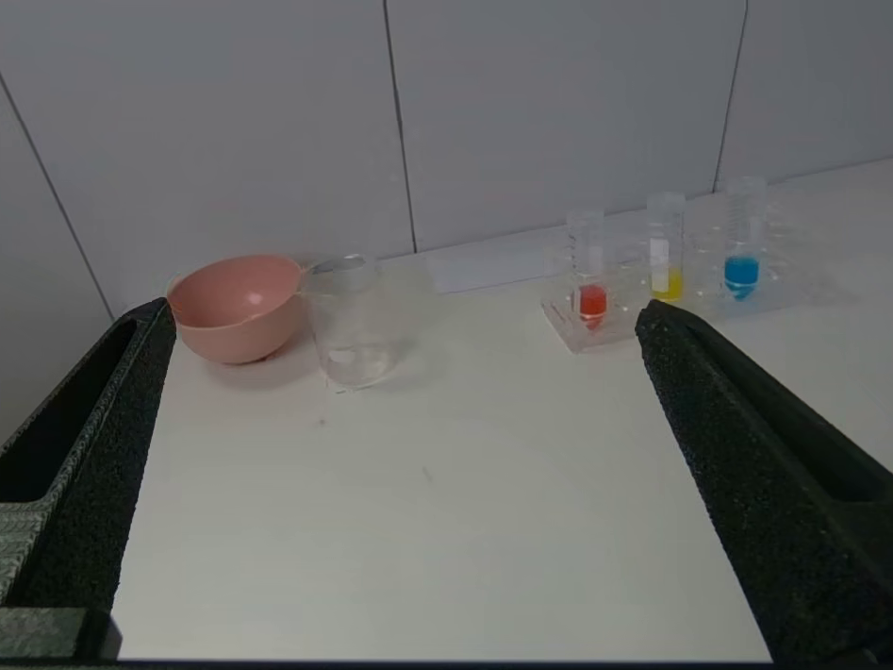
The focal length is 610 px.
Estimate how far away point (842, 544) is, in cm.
6.8
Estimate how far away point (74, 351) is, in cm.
81.3
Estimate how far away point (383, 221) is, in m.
0.758
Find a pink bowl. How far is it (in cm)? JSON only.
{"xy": [235, 300], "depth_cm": 68.8}
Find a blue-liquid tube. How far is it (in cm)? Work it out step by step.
Pixel: (746, 187)
Opposite edges: (743, 298), (746, 178)
Apparent span = sqrt((746 - 743)^2 + (298 - 178)^2) = 120 px
Real span ≈ 11.2 cm
Depth = focal length * real span / apparent span = 610 * 11.2 / 120 = 56.9 cm
